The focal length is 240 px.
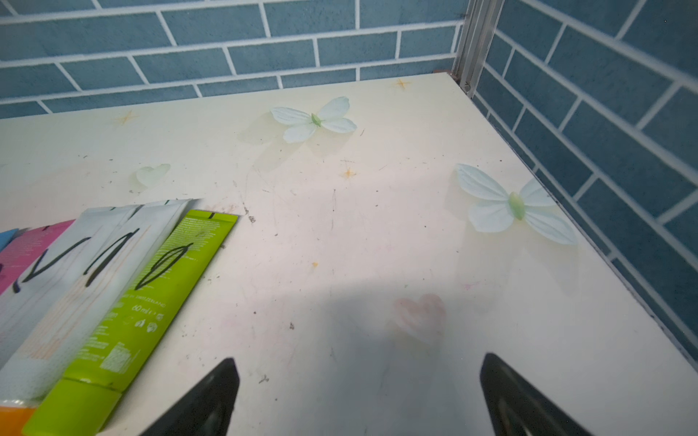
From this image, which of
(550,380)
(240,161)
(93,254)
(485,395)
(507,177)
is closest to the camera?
(485,395)

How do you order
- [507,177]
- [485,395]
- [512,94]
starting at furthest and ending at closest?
[512,94] > [507,177] > [485,395]

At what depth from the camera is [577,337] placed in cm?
16.3

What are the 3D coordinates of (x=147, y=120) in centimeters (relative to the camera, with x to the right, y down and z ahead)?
(-28.1, -13.4, 33.8)

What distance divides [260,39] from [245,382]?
39.1 cm

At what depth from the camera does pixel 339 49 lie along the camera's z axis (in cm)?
36.6

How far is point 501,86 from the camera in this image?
0.362 meters

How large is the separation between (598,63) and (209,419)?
0.395m

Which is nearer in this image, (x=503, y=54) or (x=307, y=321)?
(x=307, y=321)

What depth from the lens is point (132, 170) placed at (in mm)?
276

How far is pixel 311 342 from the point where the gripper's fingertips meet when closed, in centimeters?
7.7

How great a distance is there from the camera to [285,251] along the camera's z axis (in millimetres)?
205

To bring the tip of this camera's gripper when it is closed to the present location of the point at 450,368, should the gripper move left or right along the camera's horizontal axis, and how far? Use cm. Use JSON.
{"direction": "right", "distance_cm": 6.2}

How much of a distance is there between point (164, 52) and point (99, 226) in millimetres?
263

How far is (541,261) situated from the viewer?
19.7 cm

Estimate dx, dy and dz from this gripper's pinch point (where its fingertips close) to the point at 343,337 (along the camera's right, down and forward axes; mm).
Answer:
(-6, 21, 70)

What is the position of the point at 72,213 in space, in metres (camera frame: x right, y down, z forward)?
(-0.272, -0.009, 0.239)

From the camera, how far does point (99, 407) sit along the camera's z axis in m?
0.130

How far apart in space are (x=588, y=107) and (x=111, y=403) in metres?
0.447

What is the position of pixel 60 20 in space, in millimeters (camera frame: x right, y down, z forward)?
(-360, -235, 304)

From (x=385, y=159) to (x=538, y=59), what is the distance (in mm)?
235

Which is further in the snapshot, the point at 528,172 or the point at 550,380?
the point at 528,172

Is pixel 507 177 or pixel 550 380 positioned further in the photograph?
pixel 507 177

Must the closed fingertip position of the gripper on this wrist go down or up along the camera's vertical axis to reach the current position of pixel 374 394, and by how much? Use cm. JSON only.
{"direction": "down", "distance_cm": 4.4}

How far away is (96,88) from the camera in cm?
36.1

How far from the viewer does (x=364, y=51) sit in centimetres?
37.1

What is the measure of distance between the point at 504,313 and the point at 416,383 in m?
0.079
